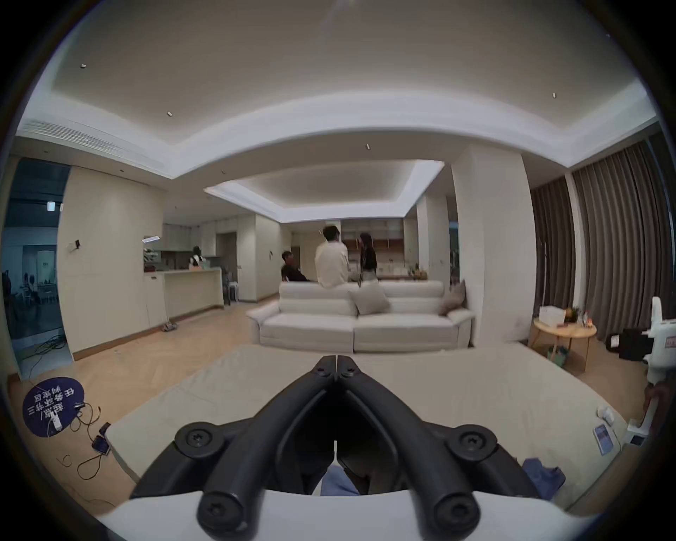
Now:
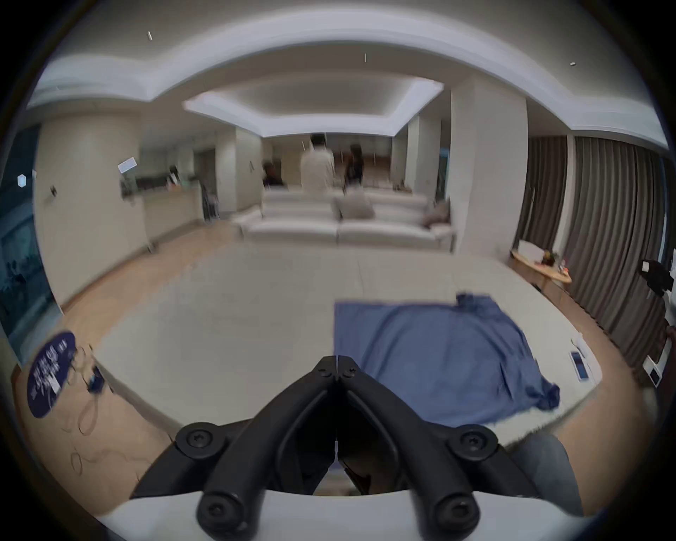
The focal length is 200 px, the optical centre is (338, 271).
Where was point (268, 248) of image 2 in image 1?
[280, 356]
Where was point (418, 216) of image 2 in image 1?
[434, 303]
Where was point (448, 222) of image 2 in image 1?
[465, 306]
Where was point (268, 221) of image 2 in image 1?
[285, 315]
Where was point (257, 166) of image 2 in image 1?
[276, 252]
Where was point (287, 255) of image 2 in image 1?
[299, 367]
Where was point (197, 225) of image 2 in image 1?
[217, 309]
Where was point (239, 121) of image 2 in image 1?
[258, 208]
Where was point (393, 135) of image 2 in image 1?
[403, 216]
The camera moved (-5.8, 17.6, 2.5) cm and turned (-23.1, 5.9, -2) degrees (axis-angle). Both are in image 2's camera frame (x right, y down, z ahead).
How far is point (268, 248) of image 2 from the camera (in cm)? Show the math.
Match in image 1: (280, 356)
Lens distortion: too large to triangulate
Estimated depth ≈ 119.3 cm
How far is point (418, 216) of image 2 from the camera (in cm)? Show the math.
Match in image 1: (434, 303)
Lens distortion: too large to triangulate
Estimated depth ≈ 245.0 cm
